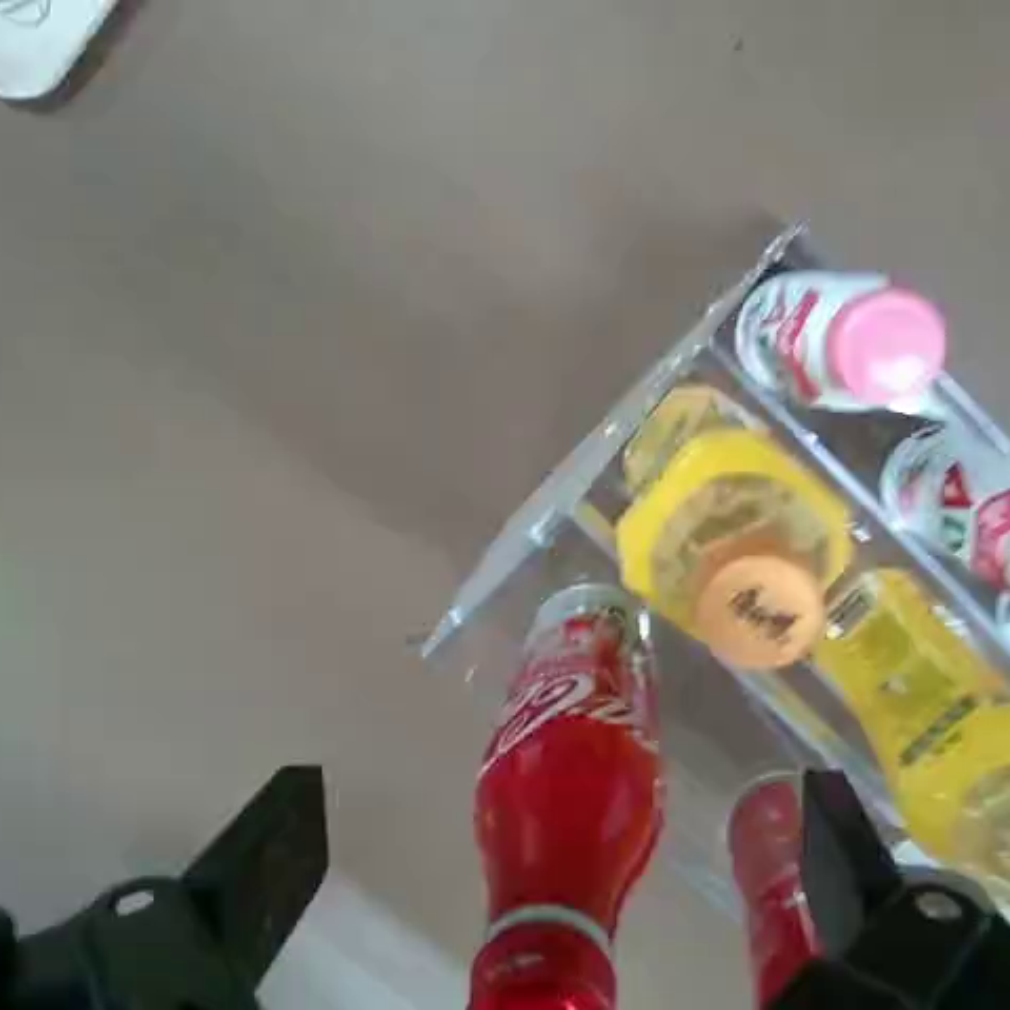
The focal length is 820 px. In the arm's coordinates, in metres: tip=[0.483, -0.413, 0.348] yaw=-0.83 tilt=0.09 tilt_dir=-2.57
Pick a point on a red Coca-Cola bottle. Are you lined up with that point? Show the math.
Red Coca-Cola bottle: pixel (569, 783)
Going straight down, the gripper lands at: (577, 723)
Error right in the image: about 0.000 m
Error up in the image: about -0.006 m
Image right, in the arm's axes = (cos(yaw), sin(yaw)) = (cos(-0.83), sin(-0.83)) = (0.675, -0.738)
Image up, in the arm's axes = (-sin(yaw), cos(yaw)) = (0.738, 0.675)
Move = error right * image right + error up * image up = 0.000 * (0.675, -0.738) + (-0.006) * (0.738, 0.675) = (-0.004, -0.004) m
Goal = tip + move = (0.483, -0.413) + (-0.004, -0.004) = (0.479, -0.417) m
Distance to move = sqrt((-0.004)^2 + (-0.004)^2) = 0.006 m
Lined up (within 0.02 m)? 0.006 < 0.02, so yes
